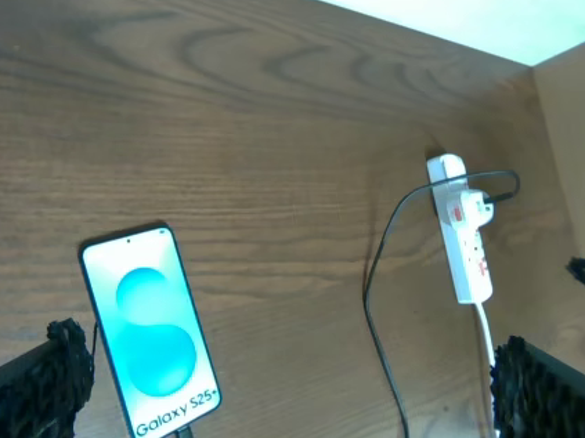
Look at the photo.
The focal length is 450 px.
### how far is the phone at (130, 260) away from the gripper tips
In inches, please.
~11.3 inches

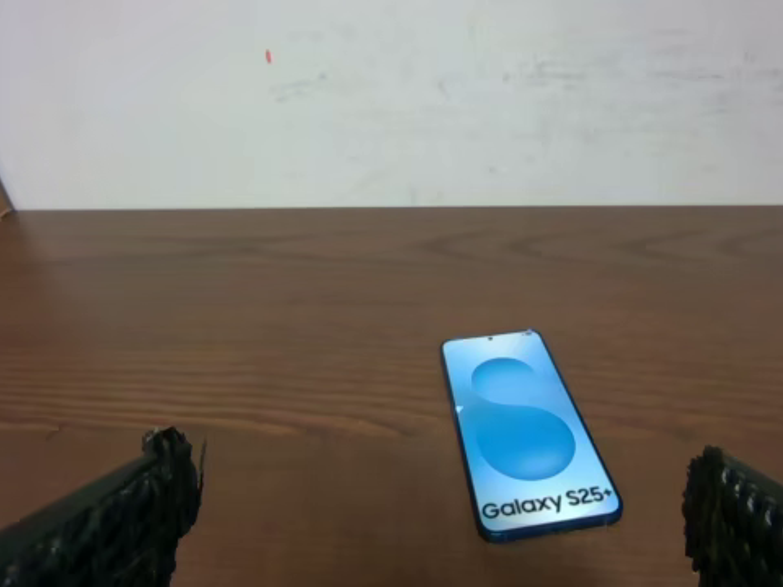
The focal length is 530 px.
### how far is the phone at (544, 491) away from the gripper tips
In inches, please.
~7.9 inches

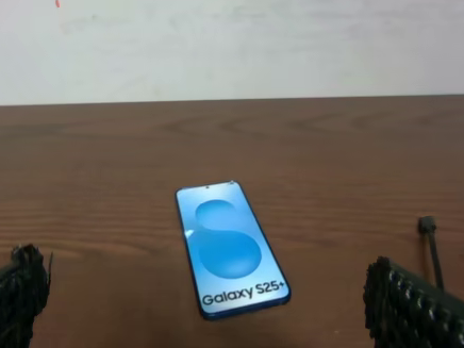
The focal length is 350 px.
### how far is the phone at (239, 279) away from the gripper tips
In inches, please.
~8.1 inches

